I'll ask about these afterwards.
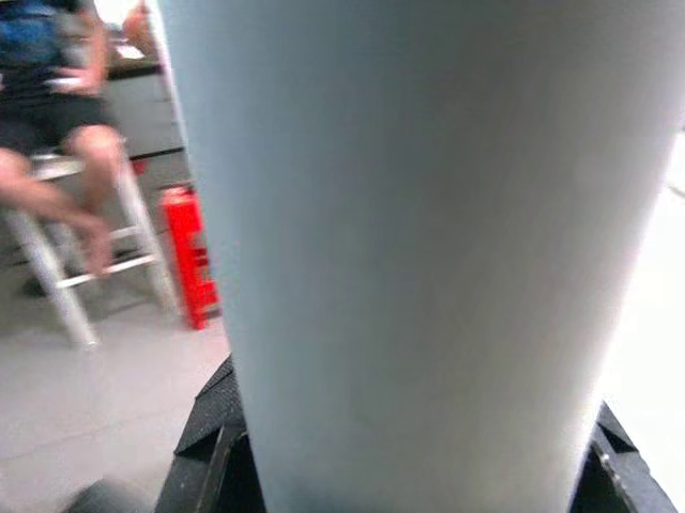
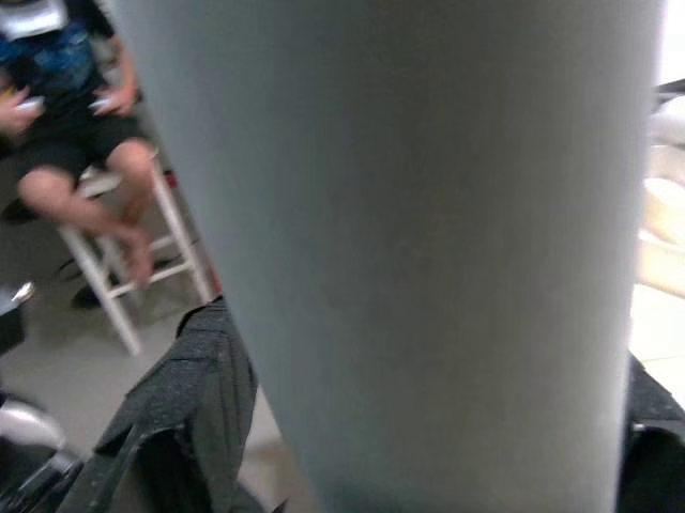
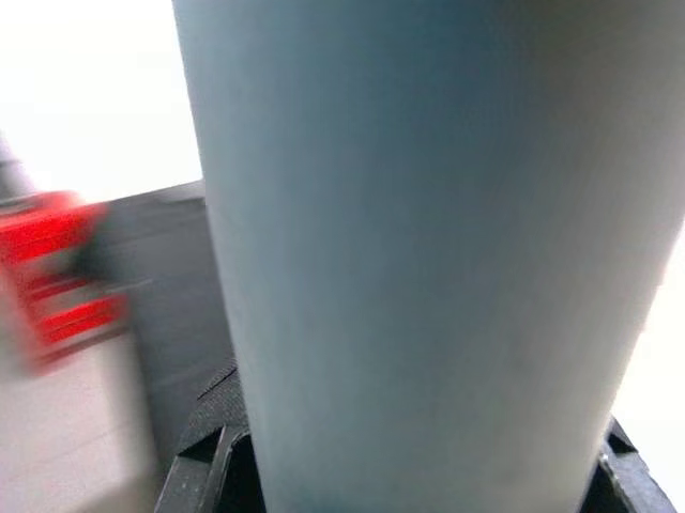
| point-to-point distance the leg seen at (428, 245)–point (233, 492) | 0.047m |
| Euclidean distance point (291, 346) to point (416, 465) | 0.023m |
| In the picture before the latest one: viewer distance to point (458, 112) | 0.038m |
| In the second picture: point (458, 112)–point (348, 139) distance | 0.010m |
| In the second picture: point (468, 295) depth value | 0.045m |
